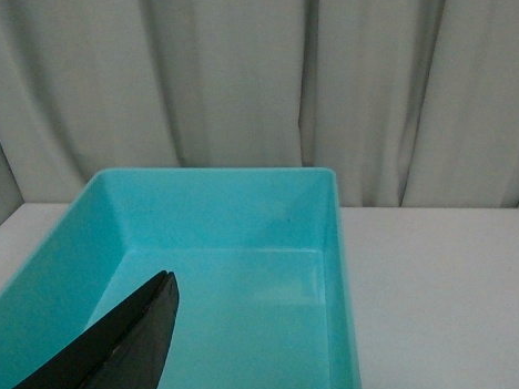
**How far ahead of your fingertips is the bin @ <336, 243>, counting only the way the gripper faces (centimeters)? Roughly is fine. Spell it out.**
twenty-one centimetres

